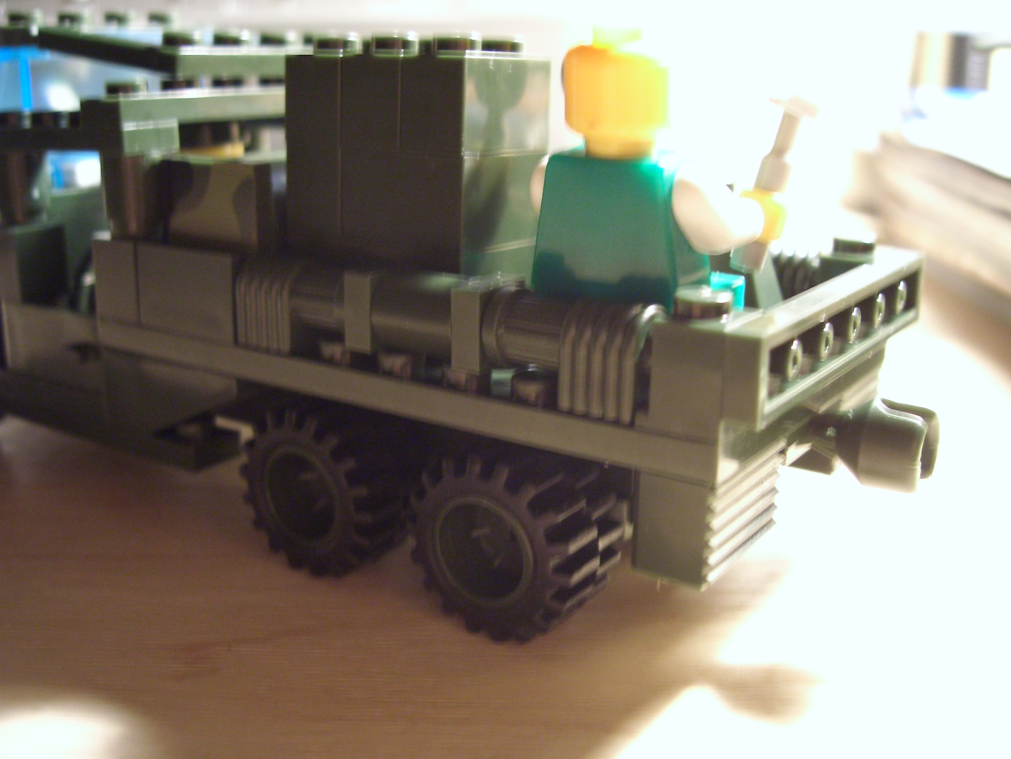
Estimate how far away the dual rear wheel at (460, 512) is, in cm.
12.2
